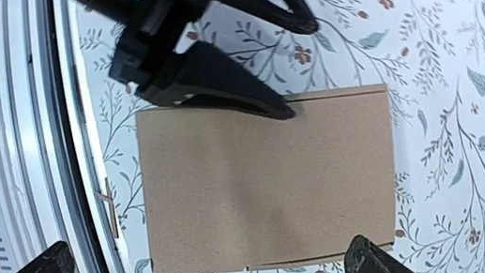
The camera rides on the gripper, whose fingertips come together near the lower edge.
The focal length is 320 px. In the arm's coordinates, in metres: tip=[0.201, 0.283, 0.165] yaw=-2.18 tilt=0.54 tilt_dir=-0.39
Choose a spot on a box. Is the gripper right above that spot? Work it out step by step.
Box: pixel (247, 191)
Going straight down, the gripper lands at: (229, 198)
Error right in the image ≈ 0.011 m
Error up in the image ≈ 0.004 m
Image right, in the arm's axes = (cos(yaw), sin(yaw)) = (cos(-2.18), sin(-2.18)) = (-0.572, -0.820)
Image up, in the arm's axes = (-sin(yaw), cos(yaw)) = (0.820, -0.572)
Move = error right × image right + error up × image up = 0.011 × (-0.572, -0.820) + 0.004 × (0.820, -0.572) = (-0.003, -0.011) m
Target = tip + move = (0.201, 0.283) + (-0.003, -0.011) = (0.198, 0.272) m
Distance to move = √((-0.003)² + (-0.011)²) = 0.011 m
Lined up (within 0.02 m)? 0.011 < 0.02, so yes
